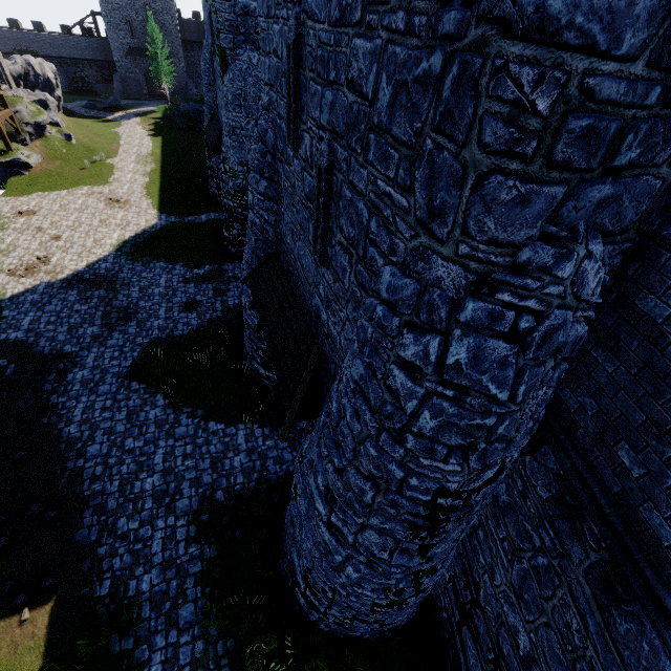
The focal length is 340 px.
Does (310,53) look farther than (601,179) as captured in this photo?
Yes

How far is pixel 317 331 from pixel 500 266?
5.29 meters

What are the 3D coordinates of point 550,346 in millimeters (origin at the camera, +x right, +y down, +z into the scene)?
(2042, 104, 3180)

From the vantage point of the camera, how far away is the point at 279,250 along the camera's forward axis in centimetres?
1039

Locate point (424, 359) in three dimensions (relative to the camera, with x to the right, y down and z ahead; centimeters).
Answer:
(92, 25, 350)

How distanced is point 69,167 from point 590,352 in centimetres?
3861

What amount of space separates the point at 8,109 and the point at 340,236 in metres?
36.6

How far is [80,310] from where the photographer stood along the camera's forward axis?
16312mm

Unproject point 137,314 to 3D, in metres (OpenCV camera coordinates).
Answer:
(-9.96, -1.08, 16.91)

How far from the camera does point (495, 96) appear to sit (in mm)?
2373

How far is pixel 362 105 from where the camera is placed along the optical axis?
4.18m

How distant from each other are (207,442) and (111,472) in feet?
9.86

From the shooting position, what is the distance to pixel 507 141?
7.93 feet

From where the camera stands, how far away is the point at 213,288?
1911 centimetres

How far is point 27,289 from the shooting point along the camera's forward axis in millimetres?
16844

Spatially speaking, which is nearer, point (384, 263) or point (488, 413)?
point (488, 413)

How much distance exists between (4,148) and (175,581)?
3379 centimetres

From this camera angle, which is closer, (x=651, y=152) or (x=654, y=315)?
(x=651, y=152)

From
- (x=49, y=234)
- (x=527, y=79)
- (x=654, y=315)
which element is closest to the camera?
(x=527, y=79)

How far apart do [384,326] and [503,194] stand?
1.86 metres

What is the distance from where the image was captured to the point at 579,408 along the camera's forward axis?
4.21m

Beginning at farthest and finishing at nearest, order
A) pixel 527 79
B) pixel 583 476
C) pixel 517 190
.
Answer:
pixel 583 476
pixel 517 190
pixel 527 79

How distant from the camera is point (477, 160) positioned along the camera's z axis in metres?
2.62
